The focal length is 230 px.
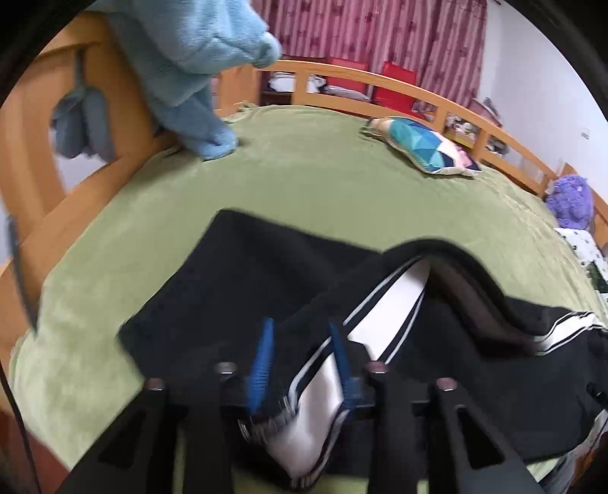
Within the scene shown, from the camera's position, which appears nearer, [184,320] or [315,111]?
[184,320]

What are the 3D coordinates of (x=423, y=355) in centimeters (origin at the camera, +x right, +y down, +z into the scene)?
(10.5, 7.9, 17.1)

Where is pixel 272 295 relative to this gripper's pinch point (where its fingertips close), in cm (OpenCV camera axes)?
(-2.5, -0.7, 6.8)

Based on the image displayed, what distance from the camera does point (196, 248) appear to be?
8.73 inches

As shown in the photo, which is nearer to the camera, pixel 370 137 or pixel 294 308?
pixel 294 308

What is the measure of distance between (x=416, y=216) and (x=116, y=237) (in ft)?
1.53

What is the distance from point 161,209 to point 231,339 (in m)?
0.24

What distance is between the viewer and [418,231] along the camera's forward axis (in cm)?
33.1

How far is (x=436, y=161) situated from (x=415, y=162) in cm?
6.1

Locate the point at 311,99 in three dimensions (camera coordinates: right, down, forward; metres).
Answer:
(0.044, -0.722, 0.845)

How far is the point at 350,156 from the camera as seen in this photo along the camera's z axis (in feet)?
1.73

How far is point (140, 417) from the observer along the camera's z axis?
0.05 metres

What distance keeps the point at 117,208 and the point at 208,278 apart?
0.24 meters

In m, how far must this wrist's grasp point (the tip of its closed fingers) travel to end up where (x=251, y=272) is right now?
0.10

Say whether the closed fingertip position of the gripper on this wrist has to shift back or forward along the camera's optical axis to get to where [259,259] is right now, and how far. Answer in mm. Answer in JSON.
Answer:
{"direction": "forward", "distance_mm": 91}

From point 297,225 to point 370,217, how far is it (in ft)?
0.39

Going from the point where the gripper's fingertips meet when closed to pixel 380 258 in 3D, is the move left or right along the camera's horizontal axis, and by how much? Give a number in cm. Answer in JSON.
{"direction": "right", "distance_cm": 6.2}

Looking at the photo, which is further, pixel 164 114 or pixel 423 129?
pixel 423 129

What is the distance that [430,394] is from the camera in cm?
6.7

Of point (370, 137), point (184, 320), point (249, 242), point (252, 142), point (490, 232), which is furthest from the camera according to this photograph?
point (370, 137)

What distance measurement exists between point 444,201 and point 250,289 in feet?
1.52

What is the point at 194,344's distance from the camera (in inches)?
6.23

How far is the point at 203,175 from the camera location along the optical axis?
0.38 meters

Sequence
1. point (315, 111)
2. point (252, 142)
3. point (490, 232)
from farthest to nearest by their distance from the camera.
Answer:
point (315, 111) > point (252, 142) > point (490, 232)

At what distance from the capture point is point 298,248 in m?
0.23

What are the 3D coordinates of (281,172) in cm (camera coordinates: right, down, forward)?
(-3.8, -17.0, 41.3)

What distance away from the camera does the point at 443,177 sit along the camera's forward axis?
55.9 centimetres
